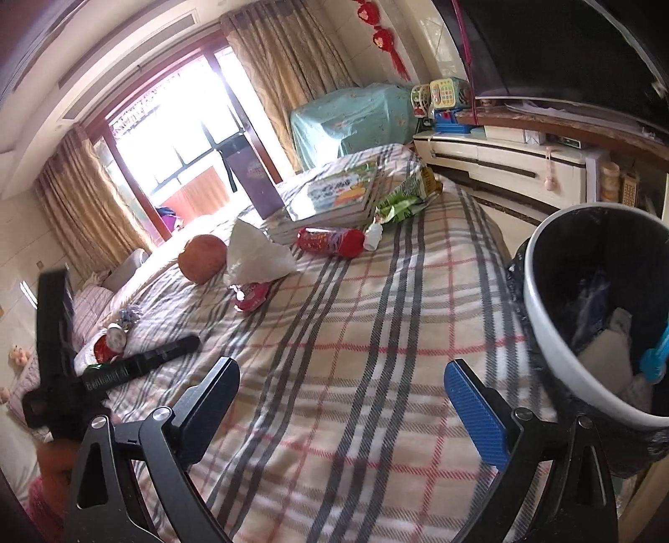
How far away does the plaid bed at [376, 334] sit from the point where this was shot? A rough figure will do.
18 cm
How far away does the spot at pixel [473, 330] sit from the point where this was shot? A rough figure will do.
15 cm
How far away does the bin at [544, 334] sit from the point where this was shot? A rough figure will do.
10 cm
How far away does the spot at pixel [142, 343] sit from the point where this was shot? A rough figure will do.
34 cm
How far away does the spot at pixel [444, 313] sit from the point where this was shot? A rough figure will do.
17 cm
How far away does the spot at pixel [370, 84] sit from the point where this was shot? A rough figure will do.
191 cm
